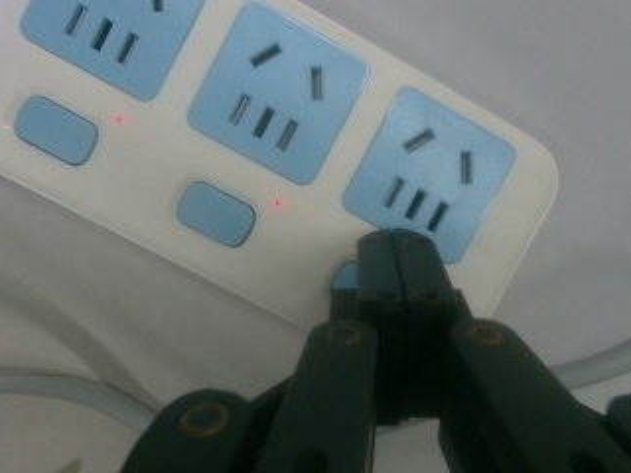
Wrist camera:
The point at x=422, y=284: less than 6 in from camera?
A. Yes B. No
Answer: A
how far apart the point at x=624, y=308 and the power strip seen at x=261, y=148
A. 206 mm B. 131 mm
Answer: B
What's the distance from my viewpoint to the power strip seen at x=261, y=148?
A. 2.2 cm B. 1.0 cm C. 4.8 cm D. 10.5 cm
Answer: D
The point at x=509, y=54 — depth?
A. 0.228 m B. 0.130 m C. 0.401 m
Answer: B
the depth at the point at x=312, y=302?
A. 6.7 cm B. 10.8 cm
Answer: B
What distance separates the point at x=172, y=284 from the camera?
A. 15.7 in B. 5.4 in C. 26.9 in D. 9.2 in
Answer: B
